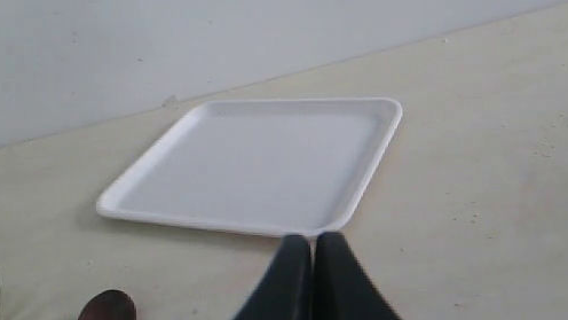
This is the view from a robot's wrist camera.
You're trying to reach the spoon located at [107, 319]. Move left or right? Answer in JSON. Answer: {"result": "left"}
How far forward is the spoon located at [107, 319], measured from the fingertips along where the gripper points? In centimeters, please. Answer in JSON. Answer: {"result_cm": 22.1}
